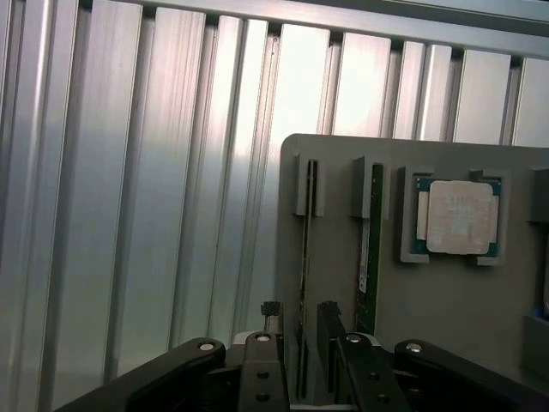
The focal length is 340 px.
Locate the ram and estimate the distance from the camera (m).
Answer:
(305, 249), 0.203 m

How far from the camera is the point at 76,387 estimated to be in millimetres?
216

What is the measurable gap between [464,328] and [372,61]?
182mm

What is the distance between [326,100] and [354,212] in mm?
75

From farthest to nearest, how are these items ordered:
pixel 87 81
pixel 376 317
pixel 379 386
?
pixel 87 81
pixel 376 317
pixel 379 386

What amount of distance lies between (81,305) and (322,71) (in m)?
0.216

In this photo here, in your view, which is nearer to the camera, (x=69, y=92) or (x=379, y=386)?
(x=379, y=386)

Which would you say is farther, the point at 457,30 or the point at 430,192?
the point at 457,30

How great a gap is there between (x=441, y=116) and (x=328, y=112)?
0.074m

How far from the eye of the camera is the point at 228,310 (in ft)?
0.713

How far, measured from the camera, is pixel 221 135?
0.216m

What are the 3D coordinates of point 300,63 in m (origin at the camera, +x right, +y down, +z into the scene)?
(0.017, -0.094, 0.216)

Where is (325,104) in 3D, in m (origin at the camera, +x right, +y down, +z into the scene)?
(0.034, -0.068, 0.218)

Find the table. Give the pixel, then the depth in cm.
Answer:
(171, 215), 21.6 cm

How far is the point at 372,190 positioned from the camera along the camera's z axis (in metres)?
0.192

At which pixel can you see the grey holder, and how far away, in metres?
(445, 299), 0.213 metres

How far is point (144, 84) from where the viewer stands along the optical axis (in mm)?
215

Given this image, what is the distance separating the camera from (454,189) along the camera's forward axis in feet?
0.650

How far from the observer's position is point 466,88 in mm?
219

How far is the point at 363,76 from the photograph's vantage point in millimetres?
218
